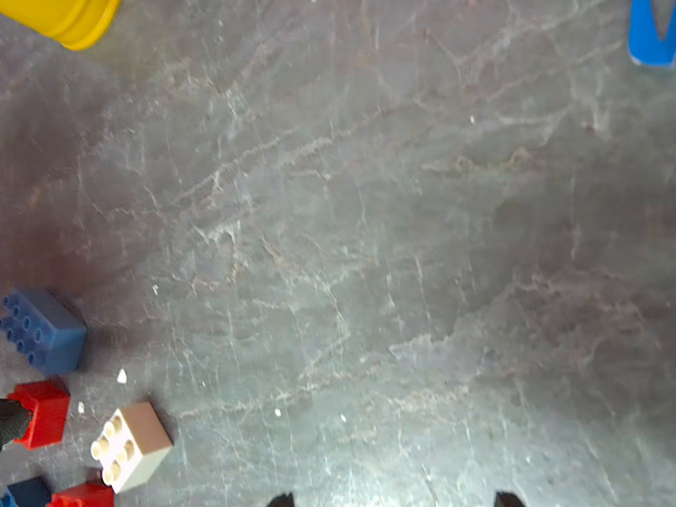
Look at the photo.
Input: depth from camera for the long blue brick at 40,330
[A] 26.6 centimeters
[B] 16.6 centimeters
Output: [A]
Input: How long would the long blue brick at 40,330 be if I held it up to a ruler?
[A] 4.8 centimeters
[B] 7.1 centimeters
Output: [B]
